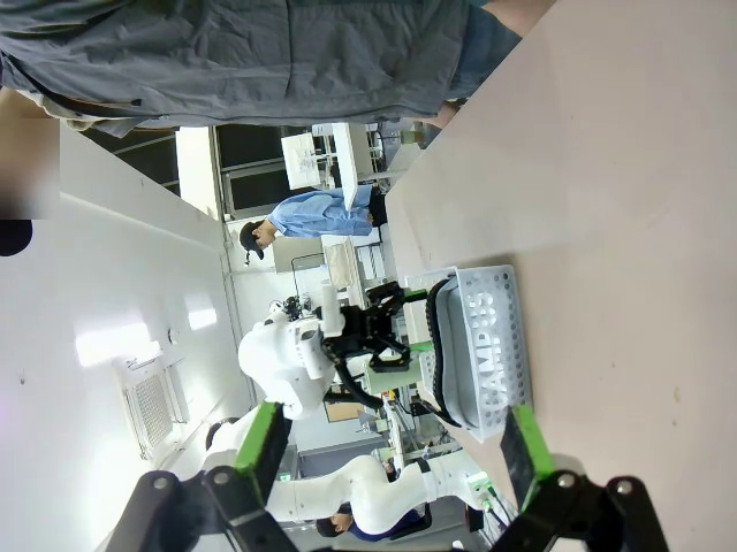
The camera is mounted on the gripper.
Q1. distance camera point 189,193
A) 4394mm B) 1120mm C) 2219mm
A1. A

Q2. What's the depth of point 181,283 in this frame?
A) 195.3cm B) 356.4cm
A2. B

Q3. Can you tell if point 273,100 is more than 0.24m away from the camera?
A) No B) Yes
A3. B

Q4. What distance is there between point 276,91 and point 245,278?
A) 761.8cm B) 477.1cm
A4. B

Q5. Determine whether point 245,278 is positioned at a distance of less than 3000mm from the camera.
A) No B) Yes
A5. A

